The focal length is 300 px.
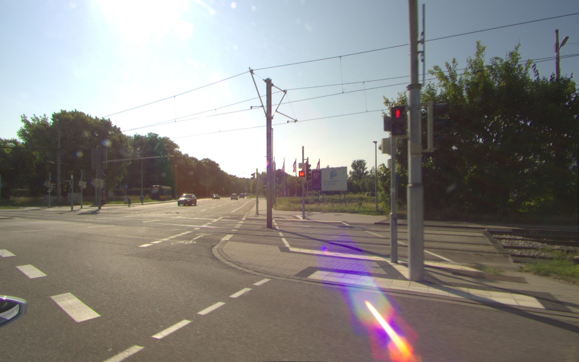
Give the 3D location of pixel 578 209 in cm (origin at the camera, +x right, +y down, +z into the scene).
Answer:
(1631, 127, 1674)

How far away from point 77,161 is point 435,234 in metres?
71.6

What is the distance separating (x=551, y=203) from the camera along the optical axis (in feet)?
57.5

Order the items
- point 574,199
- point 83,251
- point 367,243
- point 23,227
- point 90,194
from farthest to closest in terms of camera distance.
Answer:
1. point 90,194
2. point 574,199
3. point 23,227
4. point 367,243
5. point 83,251

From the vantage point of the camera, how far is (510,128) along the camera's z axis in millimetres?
17477

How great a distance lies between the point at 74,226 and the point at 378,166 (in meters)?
19.7

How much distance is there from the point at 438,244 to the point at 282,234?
593 centimetres

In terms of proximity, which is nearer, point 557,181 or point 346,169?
point 557,181

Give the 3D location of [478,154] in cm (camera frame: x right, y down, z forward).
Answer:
(1244, -202, 1948)

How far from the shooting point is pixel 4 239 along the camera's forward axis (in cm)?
1031

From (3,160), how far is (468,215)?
252ft

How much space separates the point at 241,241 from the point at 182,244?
76.8 inches

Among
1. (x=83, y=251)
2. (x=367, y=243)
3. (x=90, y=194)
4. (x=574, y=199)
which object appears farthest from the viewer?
(x=90, y=194)

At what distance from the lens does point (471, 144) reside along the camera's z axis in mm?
19300

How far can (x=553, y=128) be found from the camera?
16766 millimetres

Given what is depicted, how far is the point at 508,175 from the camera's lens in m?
18.3

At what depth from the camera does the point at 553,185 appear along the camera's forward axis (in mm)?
18297

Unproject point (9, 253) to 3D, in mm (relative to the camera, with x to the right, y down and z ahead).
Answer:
(-7356, 1692, 7771)

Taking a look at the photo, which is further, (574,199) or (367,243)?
(574,199)

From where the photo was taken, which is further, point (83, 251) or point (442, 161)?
point (442, 161)

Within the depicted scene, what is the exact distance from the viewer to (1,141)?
57.5 meters

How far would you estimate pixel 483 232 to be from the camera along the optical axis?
42.5 ft

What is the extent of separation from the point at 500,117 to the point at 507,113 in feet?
1.71
